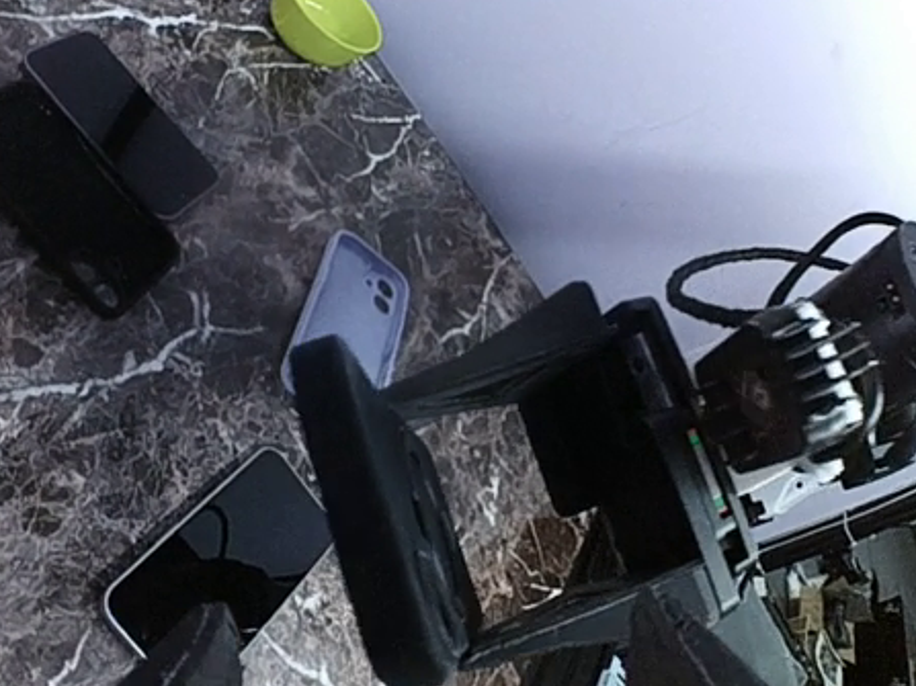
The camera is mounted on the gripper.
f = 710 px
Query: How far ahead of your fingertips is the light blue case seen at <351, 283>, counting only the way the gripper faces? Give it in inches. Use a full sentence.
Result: Depth-wise, along the approach, the light blue case seen at <351, 283> lies in front of the fingers by 16.0 inches.
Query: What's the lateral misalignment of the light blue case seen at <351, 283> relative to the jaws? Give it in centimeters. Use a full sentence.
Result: The lateral move that lines the hand up with the light blue case seen at <351, 283> is 5.5 centimeters left.
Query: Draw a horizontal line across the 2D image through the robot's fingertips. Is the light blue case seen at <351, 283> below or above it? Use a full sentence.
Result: The light blue case seen at <351, 283> appears above the robot's fingertips in the 2D image.
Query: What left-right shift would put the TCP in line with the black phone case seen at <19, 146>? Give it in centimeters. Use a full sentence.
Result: Measured sideways from the fingers, the position of the black phone case seen at <19, 146> is 23.2 centimeters left.
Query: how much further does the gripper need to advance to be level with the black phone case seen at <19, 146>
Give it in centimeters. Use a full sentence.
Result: Projected onto the approach axis, the distance from the fingertips to the black phone case seen at <19, 146> comes to 28.7 centimeters.
